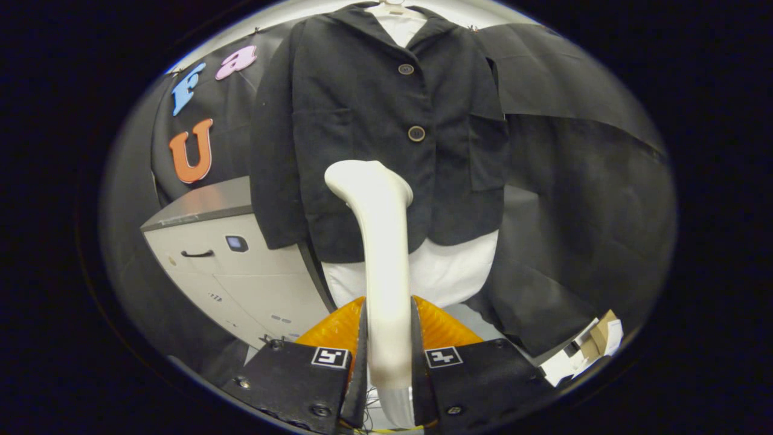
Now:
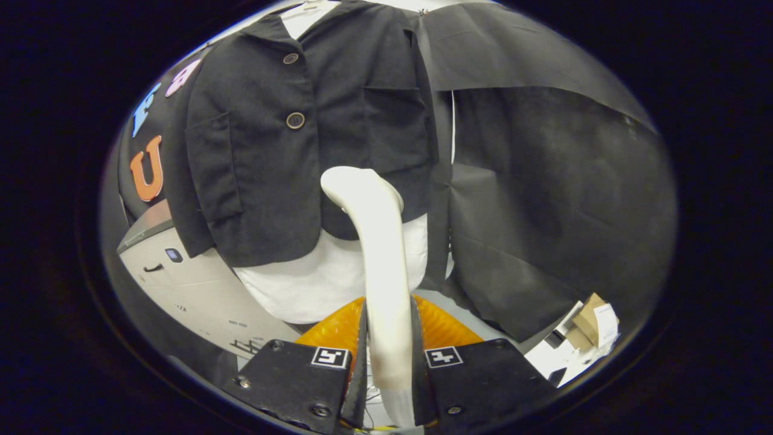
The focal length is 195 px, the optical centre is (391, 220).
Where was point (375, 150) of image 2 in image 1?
[474, 171]
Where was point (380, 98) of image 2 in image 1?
[479, 125]
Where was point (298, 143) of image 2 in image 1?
[417, 155]
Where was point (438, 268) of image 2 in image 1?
hidden
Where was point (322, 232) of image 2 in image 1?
[426, 237]
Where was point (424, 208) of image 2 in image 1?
[497, 225]
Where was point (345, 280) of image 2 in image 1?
[429, 281]
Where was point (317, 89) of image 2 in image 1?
[434, 108]
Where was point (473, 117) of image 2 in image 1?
[523, 141]
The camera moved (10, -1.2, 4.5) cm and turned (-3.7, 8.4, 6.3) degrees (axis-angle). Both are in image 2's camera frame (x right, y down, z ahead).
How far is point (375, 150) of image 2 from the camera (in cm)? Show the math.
Same point in image 1: (474, 171)
Lens distortion: too large to triangulate
Estimated depth ≈ 24.6 cm
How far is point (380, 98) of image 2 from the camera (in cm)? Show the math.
Same point in image 1: (479, 125)
Lens distortion: too large to triangulate
Estimated depth ≈ 21.6 cm
